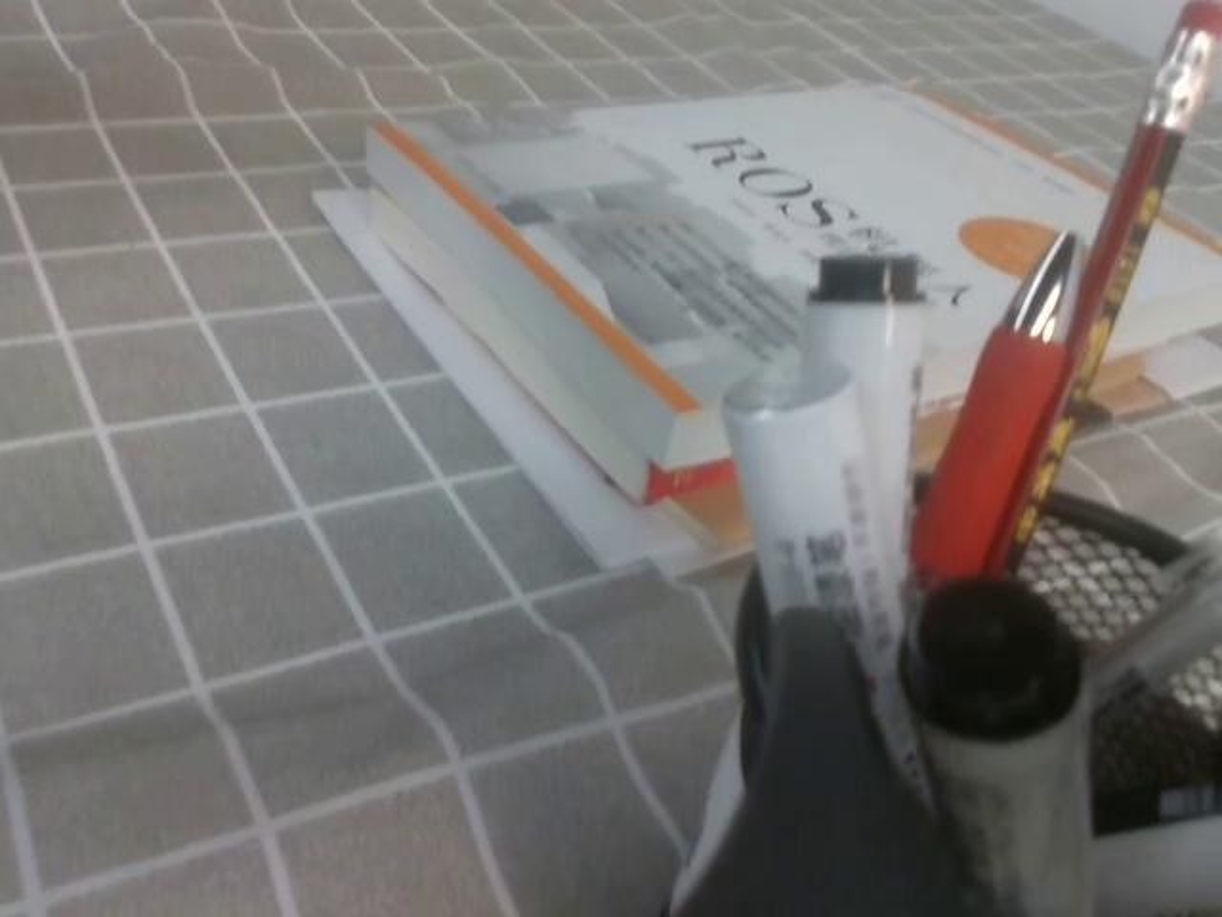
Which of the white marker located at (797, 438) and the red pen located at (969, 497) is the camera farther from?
red pen
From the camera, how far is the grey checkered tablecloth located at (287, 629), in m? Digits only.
0.271
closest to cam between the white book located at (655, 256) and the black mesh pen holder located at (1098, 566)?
black mesh pen holder
